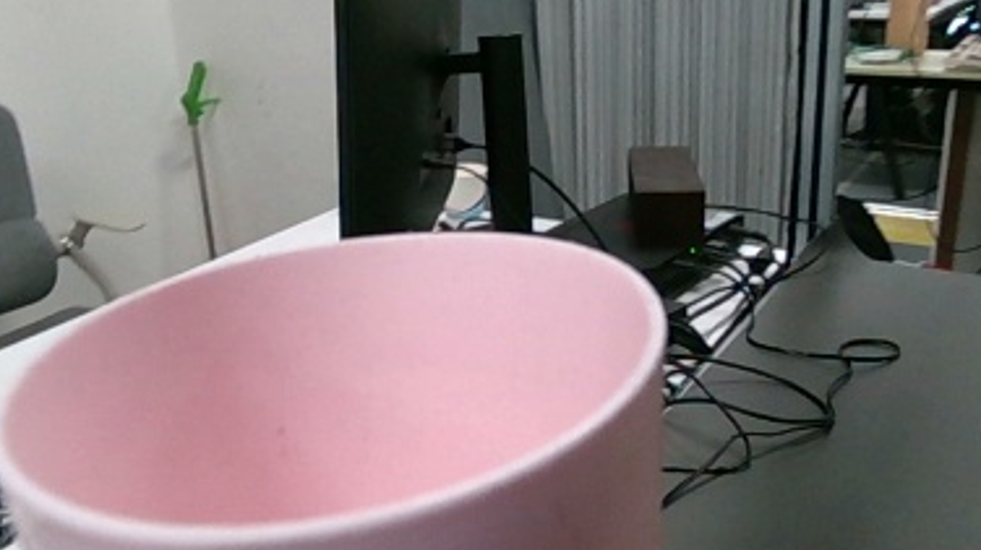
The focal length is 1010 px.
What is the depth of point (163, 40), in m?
2.588
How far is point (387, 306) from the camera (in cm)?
13.8
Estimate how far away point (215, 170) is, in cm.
266.5
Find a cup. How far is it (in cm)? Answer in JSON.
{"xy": [335, 491], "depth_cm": 14.0}
